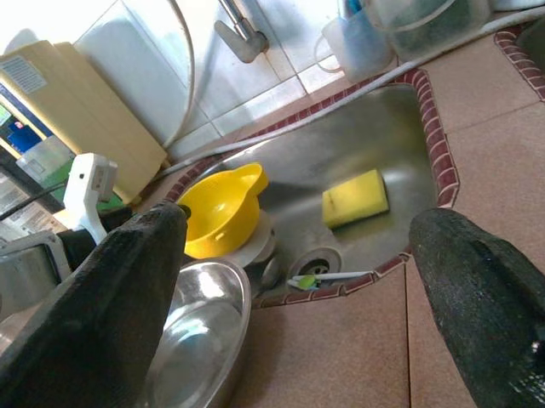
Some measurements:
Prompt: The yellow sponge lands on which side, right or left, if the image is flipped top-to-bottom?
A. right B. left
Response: A.

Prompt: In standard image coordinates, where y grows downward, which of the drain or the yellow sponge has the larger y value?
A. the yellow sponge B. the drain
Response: B.

